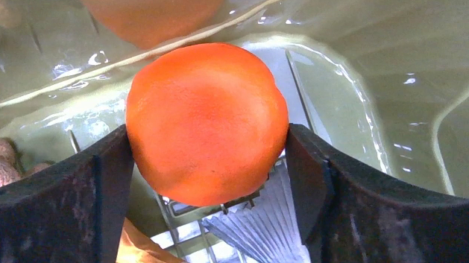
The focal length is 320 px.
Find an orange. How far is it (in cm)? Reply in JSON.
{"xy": [207, 111], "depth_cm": 11.4}
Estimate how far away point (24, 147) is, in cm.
17.3
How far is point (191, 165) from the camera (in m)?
0.116
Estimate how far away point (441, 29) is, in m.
0.109
